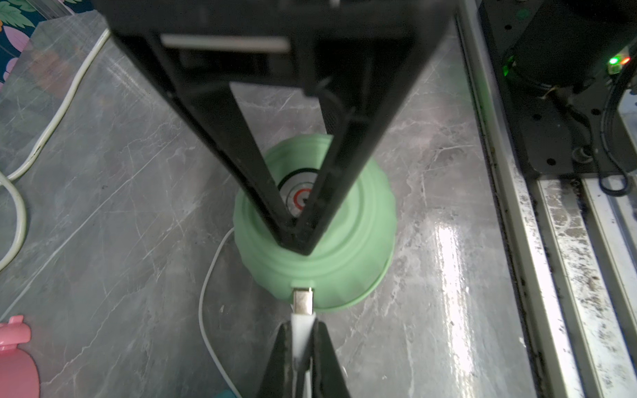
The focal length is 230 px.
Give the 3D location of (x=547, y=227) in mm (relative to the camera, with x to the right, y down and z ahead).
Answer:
(175, 21, 187)

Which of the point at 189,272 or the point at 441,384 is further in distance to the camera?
the point at 189,272

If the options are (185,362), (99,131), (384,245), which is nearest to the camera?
(384,245)

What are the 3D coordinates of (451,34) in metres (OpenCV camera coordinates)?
(0.147, -0.172, 0.269)

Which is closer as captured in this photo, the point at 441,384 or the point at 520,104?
the point at 441,384

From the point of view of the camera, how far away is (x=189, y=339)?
0.194m

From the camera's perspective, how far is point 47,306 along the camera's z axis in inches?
8.82

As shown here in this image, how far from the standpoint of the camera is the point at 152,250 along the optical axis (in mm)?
229

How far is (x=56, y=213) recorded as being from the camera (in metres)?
0.266

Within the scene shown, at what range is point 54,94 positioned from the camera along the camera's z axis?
353mm

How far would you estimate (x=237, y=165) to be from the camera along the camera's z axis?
0.072 m

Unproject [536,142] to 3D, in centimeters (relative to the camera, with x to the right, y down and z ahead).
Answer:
(17.4, -4.3, 19.5)

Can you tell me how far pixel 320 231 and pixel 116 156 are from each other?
0.331 metres

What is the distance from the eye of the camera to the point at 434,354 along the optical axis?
16.8 centimetres

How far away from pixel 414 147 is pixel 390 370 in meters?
0.177

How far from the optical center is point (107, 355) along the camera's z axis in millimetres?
199

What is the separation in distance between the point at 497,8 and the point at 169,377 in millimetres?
449

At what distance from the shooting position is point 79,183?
0.278 metres

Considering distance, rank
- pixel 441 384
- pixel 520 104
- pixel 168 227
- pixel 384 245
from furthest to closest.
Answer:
pixel 168 227, pixel 520 104, pixel 441 384, pixel 384 245

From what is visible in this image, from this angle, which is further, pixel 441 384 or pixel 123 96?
pixel 123 96

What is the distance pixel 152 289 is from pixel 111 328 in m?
0.048

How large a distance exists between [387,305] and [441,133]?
6.17 inches

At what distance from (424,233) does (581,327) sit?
0.108m
